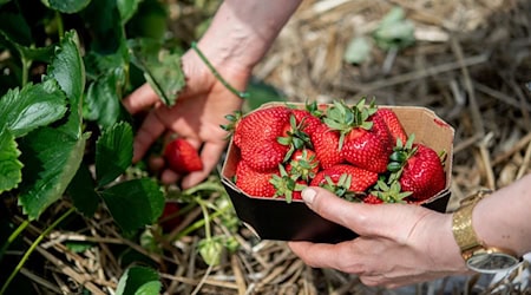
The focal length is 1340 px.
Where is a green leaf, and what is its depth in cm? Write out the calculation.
Pixel: (70, 80)
Opposite edges: (66, 33), (76, 138)
Span in pixels = √((76 − 66)² + (138 − 33)²) = 105 px
True span ≈ 8.7 cm
Distance from the camera = focal length × true span ÷ span in pixels = 1340 × 8.7 ÷ 105 = 111.0 cm
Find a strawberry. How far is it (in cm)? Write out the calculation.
Pixel: (359, 136)
Opposite edges: (335, 102), (384, 171)
Span in pixels = √((384 − 335)² + (171 − 102)²) = 85 px
True span ≈ 6.6 cm
Distance from the camera = focal length × true span ÷ span in pixels = 1340 × 6.6 ÷ 85 = 104.0 cm
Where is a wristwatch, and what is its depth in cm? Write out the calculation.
Pixel: (474, 244)
Opposite edges: (460, 204), (497, 271)
Span in pixels = √((497 − 460)² + (271 − 204)²) = 77 px
True span ≈ 5.6 cm
Distance from the camera = focal length × true span ÷ span in pixels = 1340 × 5.6 ÷ 77 = 97.5 cm
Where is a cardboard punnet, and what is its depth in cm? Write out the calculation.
Pixel: (302, 216)
Opposite edges: (243, 221), (453, 136)
Span in pixels = √((453 − 243)² + (221 − 136)²) = 227 px
True span ≈ 18.3 cm
Distance from the camera = focal length × true span ÷ span in pixels = 1340 × 18.3 ÷ 227 = 108.0 cm
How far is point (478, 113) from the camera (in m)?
1.43
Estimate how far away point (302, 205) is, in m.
1.03
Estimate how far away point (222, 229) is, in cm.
127.8
